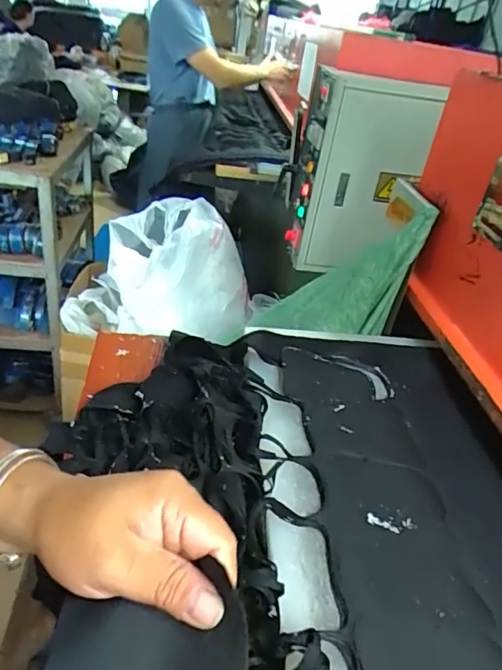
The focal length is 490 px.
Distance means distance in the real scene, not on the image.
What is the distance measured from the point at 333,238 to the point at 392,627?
39.08 inches

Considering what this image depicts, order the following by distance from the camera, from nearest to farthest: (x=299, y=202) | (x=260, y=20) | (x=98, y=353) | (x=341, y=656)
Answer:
1. (x=341, y=656)
2. (x=98, y=353)
3. (x=299, y=202)
4. (x=260, y=20)

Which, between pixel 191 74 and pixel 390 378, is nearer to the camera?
pixel 390 378

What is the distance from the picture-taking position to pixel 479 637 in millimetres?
424

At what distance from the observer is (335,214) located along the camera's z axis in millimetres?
1267

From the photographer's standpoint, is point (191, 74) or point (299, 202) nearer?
point (299, 202)

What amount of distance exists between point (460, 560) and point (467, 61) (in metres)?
1.040

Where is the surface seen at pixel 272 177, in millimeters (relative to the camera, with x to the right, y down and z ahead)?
(67, -494, 1527)

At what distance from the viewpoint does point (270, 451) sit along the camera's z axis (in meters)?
0.543

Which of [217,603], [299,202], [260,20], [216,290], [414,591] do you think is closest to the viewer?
[217,603]

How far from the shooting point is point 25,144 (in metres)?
1.278

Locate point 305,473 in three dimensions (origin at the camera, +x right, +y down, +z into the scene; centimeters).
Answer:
(6.1, 15.7, 55.2)

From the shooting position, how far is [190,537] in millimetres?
247

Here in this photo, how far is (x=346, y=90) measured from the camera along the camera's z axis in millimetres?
1046

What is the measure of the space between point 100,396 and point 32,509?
0.336m

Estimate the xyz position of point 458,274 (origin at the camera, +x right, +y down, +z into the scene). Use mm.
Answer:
(319, -93, 748)

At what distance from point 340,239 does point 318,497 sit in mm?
882

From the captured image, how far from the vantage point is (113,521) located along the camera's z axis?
24.3cm

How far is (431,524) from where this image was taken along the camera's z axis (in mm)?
515

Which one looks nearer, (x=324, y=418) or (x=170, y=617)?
(x=170, y=617)

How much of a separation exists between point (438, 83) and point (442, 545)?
1045 millimetres

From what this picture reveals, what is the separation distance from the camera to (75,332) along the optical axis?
1362mm

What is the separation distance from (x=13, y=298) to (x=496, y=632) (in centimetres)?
153.9
